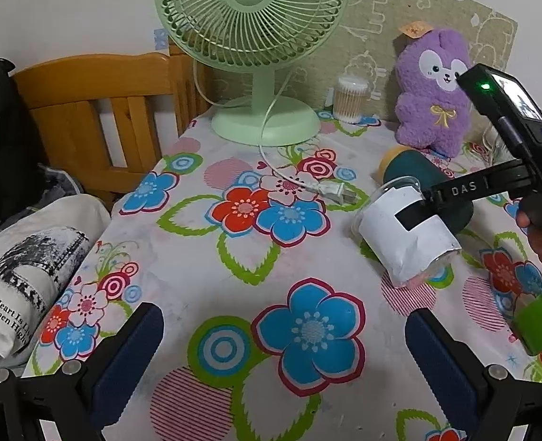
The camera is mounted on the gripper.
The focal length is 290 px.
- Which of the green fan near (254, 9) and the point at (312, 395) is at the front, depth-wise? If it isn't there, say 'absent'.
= point at (312, 395)
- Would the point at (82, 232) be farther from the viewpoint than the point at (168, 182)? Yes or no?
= yes
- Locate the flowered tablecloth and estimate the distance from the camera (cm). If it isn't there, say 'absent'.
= (194, 271), 24.2 cm
